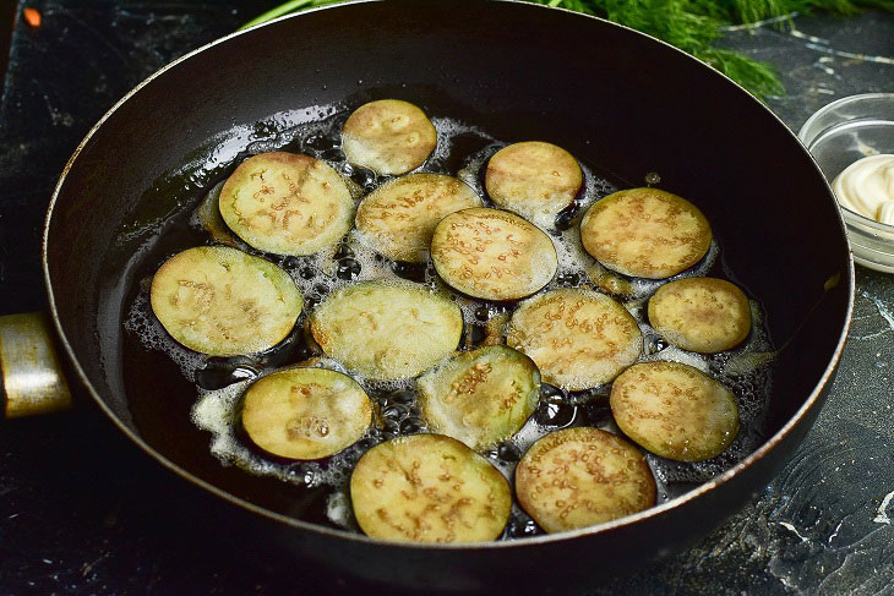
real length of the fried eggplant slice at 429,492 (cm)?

roughly 5.3cm

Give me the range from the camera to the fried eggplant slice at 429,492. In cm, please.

roughly 45.0cm

